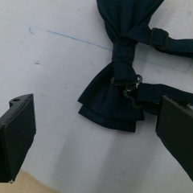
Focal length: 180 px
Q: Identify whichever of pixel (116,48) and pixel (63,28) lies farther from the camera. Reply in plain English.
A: Pixel (63,28) sits farther back.
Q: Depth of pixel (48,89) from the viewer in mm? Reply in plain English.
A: That's 163 mm.
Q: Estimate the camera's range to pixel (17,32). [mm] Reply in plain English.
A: Its depth is about 170 mm.
